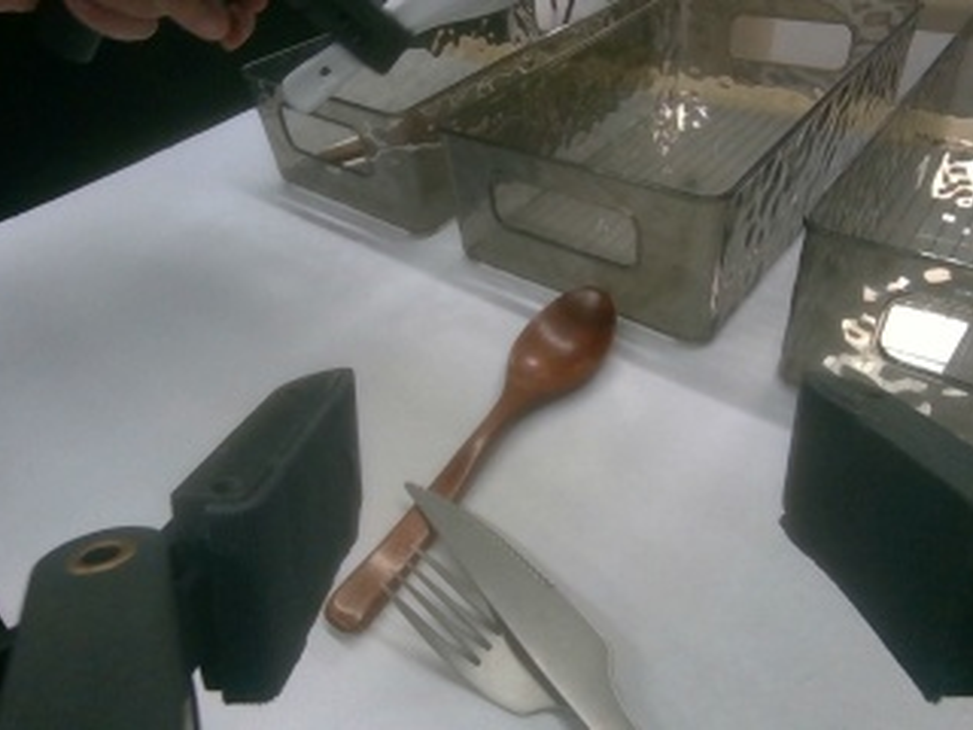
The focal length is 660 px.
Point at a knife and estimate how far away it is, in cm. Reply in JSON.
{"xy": [560, 643], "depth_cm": 20.3}
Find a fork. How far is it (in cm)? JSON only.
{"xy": [457, 625], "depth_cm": 21.8}
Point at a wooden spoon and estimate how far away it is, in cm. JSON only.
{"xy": [564, 342], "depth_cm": 28.9}
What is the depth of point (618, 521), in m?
0.242
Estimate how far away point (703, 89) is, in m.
0.484
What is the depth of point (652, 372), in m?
0.294
